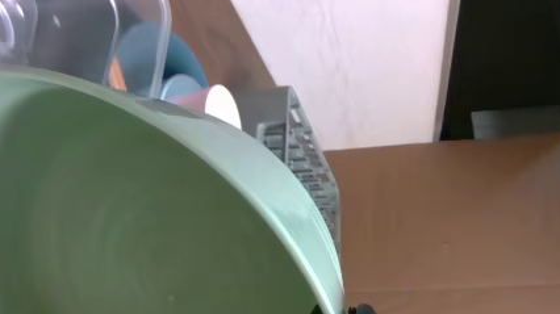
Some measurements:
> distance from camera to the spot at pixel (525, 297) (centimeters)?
About 97.1 centimeters
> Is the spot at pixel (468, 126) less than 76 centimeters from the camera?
No
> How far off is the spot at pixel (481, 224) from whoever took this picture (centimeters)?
About 107.4 centimeters
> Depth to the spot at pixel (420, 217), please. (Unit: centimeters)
About 112.8 centimeters
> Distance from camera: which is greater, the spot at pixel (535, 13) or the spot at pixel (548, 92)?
The spot at pixel (548, 92)
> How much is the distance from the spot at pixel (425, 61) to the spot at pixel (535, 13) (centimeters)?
About 22.5 centimeters
